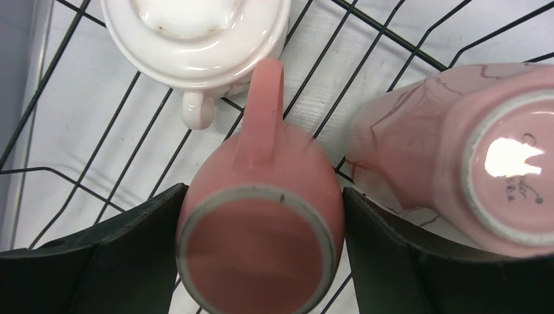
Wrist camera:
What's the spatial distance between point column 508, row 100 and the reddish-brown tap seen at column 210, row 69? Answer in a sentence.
There isn't a reddish-brown tap in this view.

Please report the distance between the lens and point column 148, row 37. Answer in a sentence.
Point column 148, row 37 sits 5.8 in from the camera.

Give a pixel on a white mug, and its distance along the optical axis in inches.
column 196, row 33, 5.7 in

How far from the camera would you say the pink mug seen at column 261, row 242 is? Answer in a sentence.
The pink mug seen at column 261, row 242 lies at roughly 3.8 in from the camera.

